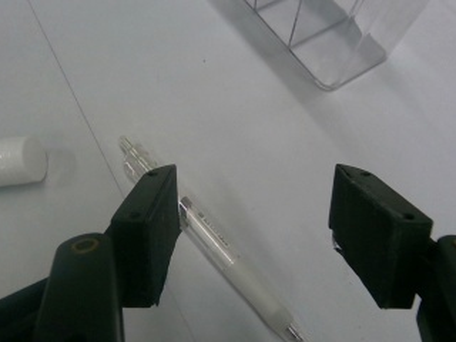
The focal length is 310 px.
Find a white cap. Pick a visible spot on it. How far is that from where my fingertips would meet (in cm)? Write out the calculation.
Where the fingertips would meet: pixel (251, 188), depth ≈ 11.2 cm
White cap: pixel (9, 160), depth ≈ 15.7 cm
Forward = object depth - fingertip depth = 15.7 - 11.2 = 4.5 cm
Right of the fingertips ≈ -12.0 cm
Down from the fingertips ≈ -1.2 cm
Total distance = √(forward² + right² + down²) = √(4.5² + (-12.0)² + (-1.2)²) = 12.9 cm
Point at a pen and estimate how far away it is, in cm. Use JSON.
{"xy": [237, 270], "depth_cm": 16.0}
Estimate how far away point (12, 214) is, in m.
0.171
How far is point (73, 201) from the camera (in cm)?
17.5
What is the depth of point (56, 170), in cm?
18.1
